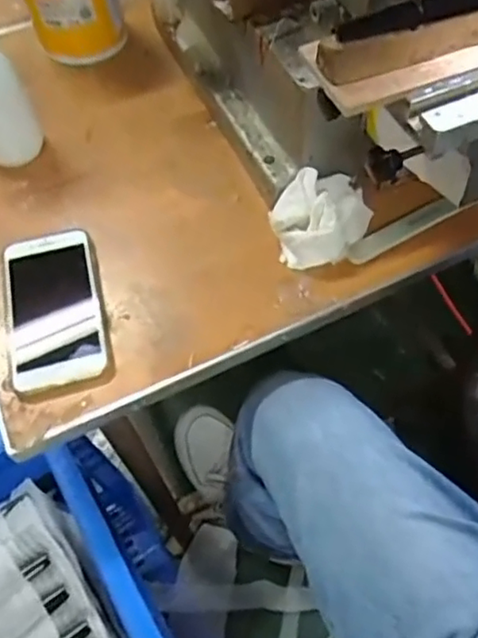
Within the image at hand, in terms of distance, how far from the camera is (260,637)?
1.015m

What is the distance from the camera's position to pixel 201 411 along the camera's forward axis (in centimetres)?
98.0

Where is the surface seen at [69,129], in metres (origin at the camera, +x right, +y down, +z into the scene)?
(-0.178, -0.203, 0.682)

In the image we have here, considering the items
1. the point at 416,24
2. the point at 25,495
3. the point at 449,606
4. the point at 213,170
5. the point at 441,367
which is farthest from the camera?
the point at 441,367

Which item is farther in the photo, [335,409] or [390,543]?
[335,409]

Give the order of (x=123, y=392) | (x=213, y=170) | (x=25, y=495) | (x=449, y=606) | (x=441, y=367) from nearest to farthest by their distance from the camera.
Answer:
(x=449, y=606), (x=123, y=392), (x=25, y=495), (x=213, y=170), (x=441, y=367)

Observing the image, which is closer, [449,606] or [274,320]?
[449,606]

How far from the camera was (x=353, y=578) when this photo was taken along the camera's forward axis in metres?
0.470

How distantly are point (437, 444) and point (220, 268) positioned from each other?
74.1 cm

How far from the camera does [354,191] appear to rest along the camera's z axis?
0.578m

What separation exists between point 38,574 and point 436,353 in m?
0.809

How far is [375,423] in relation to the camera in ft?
1.784

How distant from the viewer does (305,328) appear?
553 mm

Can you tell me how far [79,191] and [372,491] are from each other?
15.70 inches

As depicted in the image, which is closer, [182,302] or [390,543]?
[390,543]

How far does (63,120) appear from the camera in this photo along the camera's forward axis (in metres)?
0.696

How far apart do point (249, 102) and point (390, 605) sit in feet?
1.547

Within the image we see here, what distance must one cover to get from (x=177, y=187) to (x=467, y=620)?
1.513 ft

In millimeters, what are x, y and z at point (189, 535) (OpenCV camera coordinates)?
(-79, 364, 1085)

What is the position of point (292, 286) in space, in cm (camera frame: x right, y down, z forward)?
(5.2, -3.1, 57.6)

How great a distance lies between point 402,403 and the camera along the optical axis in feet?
3.752

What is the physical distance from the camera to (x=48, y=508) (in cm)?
59.7

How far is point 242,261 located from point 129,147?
0.608 feet
